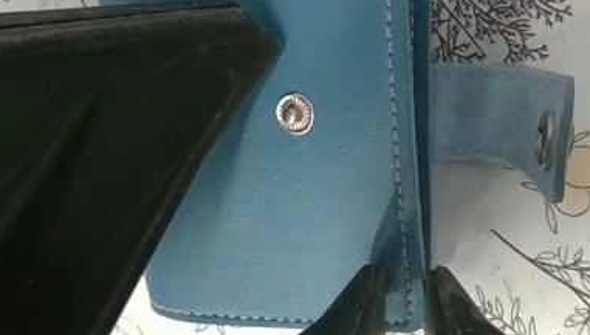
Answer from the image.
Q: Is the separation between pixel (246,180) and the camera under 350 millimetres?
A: yes
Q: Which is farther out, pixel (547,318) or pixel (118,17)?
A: pixel (547,318)
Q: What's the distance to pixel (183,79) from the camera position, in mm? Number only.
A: 129
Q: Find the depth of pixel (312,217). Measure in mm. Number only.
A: 146
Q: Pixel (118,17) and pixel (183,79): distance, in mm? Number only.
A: 15
